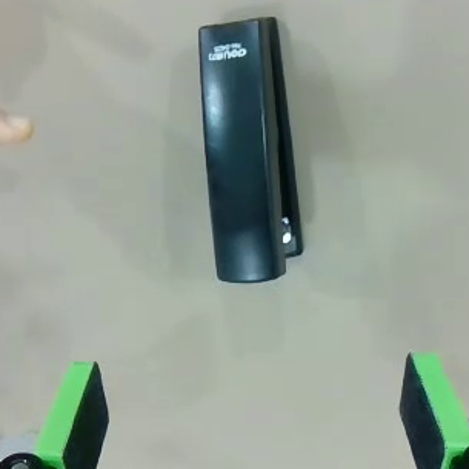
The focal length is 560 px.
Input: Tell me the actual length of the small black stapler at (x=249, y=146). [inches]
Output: ~4.3 in
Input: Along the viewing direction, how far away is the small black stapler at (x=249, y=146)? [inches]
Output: ~8.9 in
